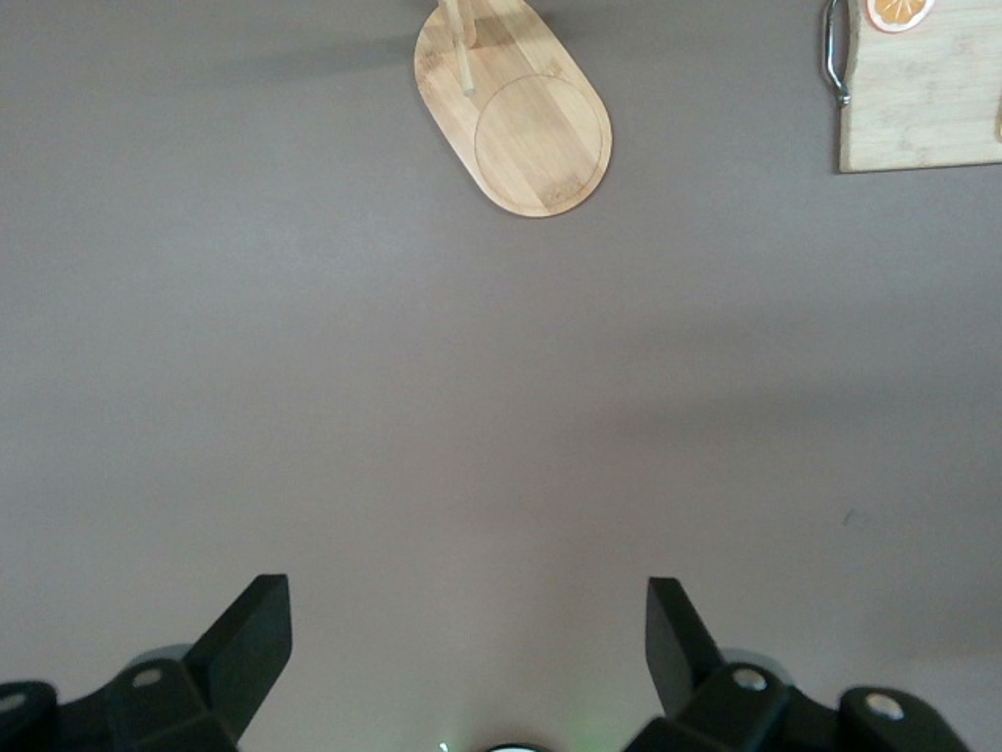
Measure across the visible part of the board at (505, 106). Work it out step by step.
Actual span ≈ 13.4 cm
Opposite edges: (451, 145), (572, 61)
Span in pixels = √((572 − 451)² + (145 − 61)²) = 147 px
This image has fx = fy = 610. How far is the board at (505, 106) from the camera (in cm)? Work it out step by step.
Distance = focal length × actual span / span in pixels = 610 × 13.4 / 147 = 55.6 cm
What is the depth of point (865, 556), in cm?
64.6
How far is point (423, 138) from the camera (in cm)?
57.9
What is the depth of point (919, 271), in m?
0.590
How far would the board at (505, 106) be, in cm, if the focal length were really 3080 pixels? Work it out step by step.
Distance = focal length × actual span / span in pixels = 3080 × 13.4 / 147 = 280.8 cm
